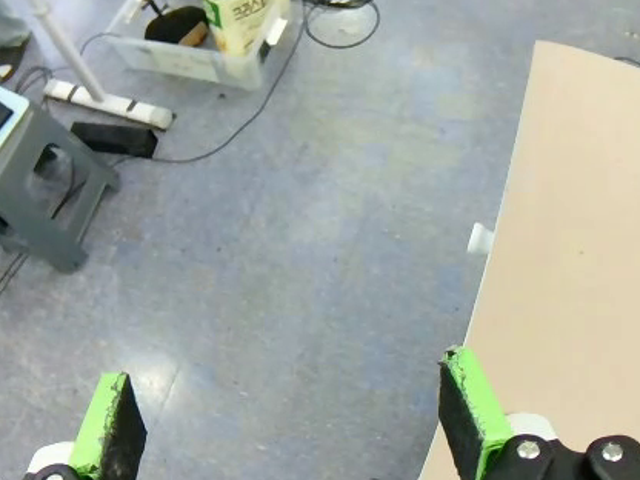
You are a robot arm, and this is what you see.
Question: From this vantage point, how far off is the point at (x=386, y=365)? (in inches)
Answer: About 52.7in

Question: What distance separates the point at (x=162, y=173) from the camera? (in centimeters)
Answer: About 164.3cm

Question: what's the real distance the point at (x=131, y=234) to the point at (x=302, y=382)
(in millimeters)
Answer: About 669mm

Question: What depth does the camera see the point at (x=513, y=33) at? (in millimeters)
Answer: About 1654mm

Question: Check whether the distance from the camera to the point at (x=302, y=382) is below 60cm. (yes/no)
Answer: No

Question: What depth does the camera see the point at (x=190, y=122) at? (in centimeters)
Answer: About 169.8cm

